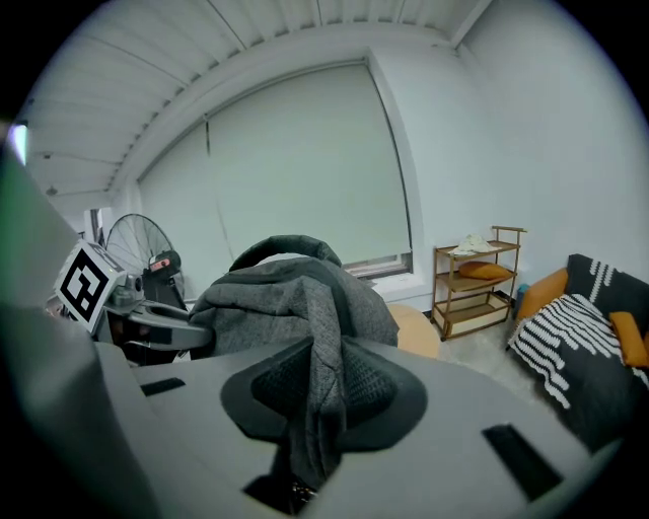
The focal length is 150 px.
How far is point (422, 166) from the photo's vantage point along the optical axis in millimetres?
1041

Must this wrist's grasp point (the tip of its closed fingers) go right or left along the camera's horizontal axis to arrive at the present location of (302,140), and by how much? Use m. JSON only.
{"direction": "left", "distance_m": 0.223}

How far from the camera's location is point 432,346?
1.995 feet

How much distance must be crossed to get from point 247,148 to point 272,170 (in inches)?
16.94

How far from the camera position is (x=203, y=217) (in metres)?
1.626

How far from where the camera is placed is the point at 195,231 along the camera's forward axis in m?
1.689

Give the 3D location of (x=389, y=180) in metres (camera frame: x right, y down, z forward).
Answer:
(0.617, -0.758, 1.327)

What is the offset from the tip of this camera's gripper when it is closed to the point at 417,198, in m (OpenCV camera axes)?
(0.786, -0.576, 1.042)

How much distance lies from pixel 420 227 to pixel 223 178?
7.010 ft

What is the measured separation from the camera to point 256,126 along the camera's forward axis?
1.293 m

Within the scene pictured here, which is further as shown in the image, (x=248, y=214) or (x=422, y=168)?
(x=248, y=214)

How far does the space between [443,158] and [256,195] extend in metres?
1.843

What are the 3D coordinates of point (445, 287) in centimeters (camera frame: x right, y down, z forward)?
(117.6, 27.3, 127.7)

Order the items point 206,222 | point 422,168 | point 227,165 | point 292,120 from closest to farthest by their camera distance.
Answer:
point 422,168 < point 292,120 < point 227,165 < point 206,222

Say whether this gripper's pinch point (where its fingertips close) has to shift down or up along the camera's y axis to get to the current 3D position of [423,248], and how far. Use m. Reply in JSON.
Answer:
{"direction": "up", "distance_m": 0.148}

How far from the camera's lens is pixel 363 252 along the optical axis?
153.3 cm

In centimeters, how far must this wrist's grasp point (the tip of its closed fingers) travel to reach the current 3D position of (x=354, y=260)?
148.4

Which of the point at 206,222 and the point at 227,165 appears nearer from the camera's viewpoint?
the point at 227,165

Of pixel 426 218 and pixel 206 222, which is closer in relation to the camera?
pixel 426 218

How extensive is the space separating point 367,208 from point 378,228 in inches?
8.92

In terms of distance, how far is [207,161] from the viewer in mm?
1438

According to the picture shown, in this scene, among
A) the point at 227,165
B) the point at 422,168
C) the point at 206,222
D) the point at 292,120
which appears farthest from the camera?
the point at 206,222

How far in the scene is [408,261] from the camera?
1.628 m

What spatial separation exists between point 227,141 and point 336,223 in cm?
162.3

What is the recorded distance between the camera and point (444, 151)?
0.981 metres

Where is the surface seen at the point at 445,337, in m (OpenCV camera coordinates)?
(1.067, 0.690, 1.081)

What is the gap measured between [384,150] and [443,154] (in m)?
0.545
